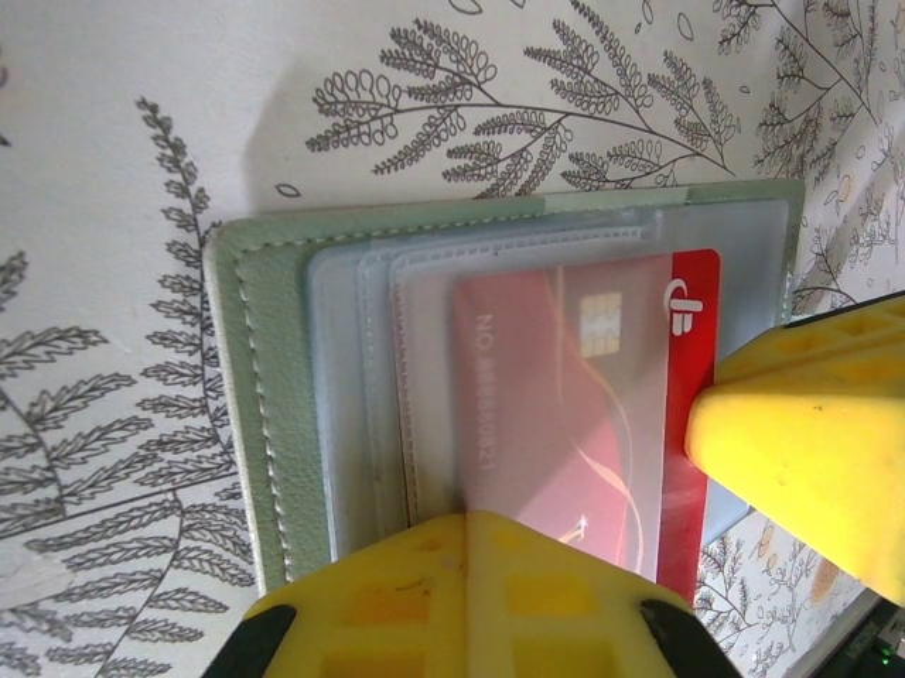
Pushing the holder at (269,410) to the red card at (693,304) moves it, in depth from the camera, farther
The way the holder at (269,410) must go, vertically in the frame, to land at the red card at (693,304) is up.
compared to the red card at (693,304), the holder at (269,410) is more to the left in this shot.
